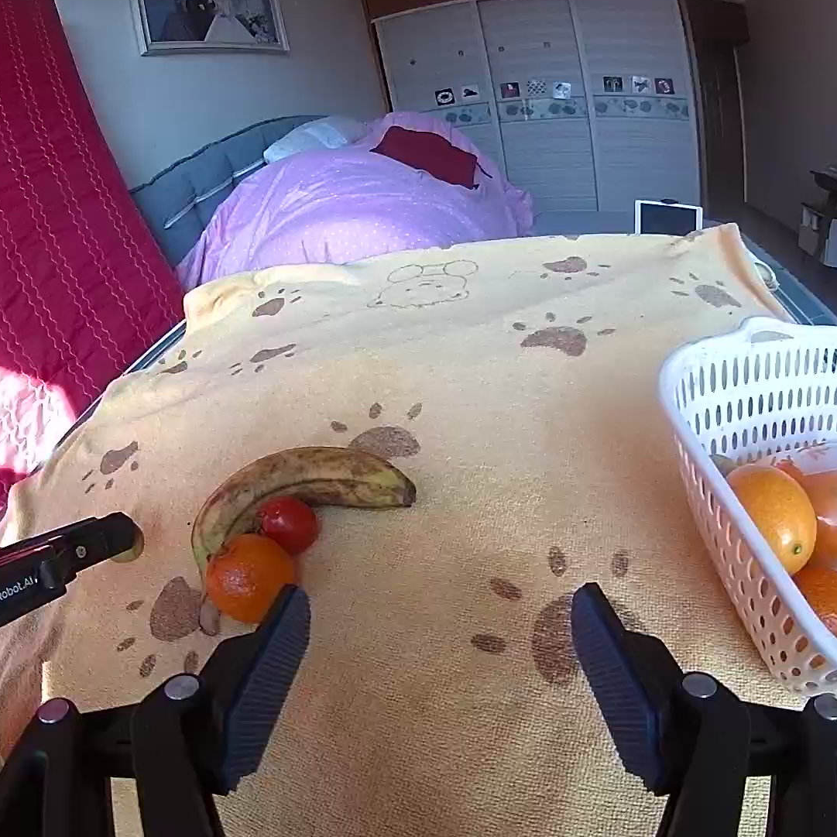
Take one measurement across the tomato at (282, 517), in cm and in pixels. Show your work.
Actual size: about 3.0 cm
Endpoints: (264, 504), (314, 541)
Apparent size = sqrt((314 - 264)^2 + (541 - 504)^2) = 62 px
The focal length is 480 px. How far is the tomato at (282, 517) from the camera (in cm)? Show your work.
Depth = focal length * actual size / apparent size = 480 * 3.0 / 62 = 23.2 cm
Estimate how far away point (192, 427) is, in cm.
32.9
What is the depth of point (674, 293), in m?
0.343
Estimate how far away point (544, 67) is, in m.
2.482
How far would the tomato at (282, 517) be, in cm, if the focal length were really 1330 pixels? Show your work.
Depth = focal length * actual size / apparent size = 1330 * 3.0 / 62 = 64.4 cm
